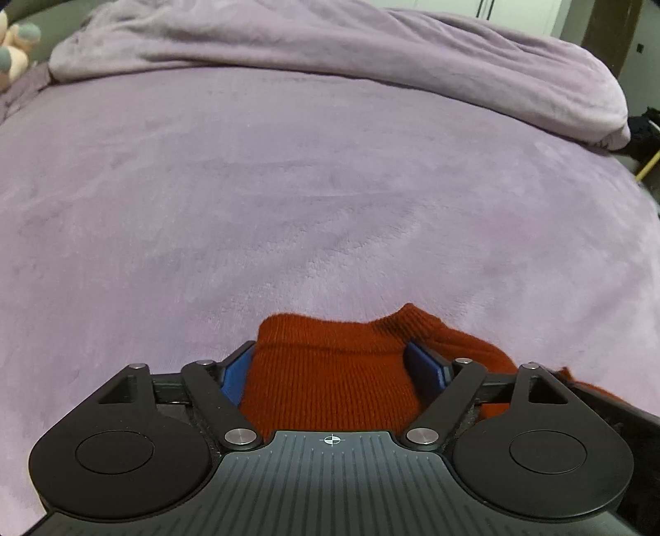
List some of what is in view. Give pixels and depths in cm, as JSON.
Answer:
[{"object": "purple bedspread", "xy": [289, 186], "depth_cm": 22.9}, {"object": "red knit garment", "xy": [330, 384], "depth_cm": 11.7}]

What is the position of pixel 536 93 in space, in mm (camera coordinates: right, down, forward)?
(373, -324, 393)

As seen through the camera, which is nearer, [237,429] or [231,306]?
[237,429]

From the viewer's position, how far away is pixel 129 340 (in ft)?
0.456

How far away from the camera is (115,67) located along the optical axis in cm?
42.4

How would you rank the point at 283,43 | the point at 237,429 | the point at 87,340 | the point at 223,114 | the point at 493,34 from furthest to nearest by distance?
1. the point at 493,34
2. the point at 283,43
3. the point at 223,114
4. the point at 87,340
5. the point at 237,429

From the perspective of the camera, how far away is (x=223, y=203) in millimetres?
210

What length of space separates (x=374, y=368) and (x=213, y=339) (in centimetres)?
8.2

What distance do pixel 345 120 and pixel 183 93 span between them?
0.792ft

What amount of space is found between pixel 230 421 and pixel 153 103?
1.418 feet

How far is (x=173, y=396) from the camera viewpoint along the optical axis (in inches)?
3.26

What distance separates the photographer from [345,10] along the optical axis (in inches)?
19.34

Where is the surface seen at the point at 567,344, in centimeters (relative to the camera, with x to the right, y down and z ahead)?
(16.6, 5.0, 16.5)

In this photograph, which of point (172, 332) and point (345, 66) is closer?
point (172, 332)

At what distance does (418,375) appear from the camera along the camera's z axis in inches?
4.56

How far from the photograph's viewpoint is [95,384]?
120 mm

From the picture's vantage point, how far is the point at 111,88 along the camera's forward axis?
381 millimetres

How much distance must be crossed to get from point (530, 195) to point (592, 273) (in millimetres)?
107
